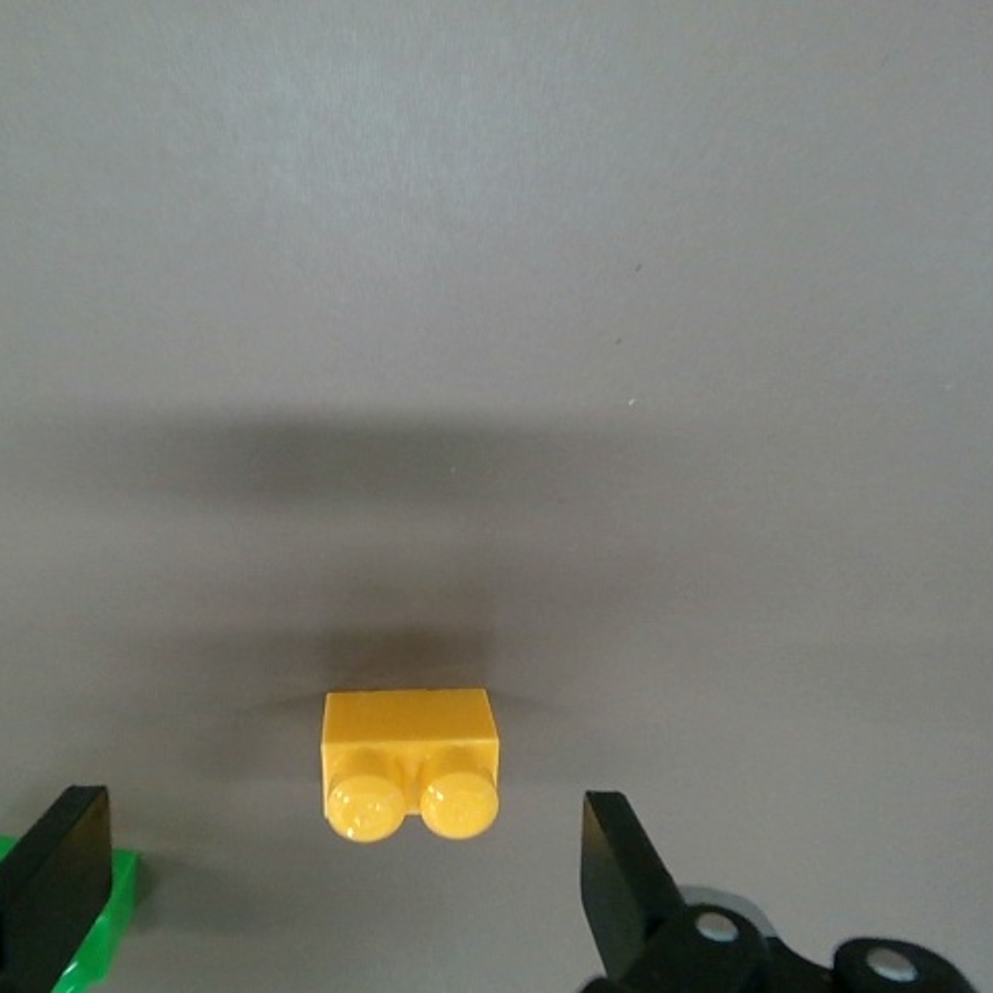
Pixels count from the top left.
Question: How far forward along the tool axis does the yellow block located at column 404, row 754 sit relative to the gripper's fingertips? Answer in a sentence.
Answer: The fingertips would draw level with the yellow block located at column 404, row 754 after a forward move of 4.4 in.

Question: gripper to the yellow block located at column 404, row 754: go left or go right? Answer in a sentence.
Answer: In this image, the yellow block located at column 404, row 754 sits on the gripper's right.

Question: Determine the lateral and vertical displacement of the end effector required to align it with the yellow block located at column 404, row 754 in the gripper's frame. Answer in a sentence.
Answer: Aligning the claw with the yellow block located at column 404, row 754 in the gripper frame takes 0.5 in to the right and 1.3 in down.

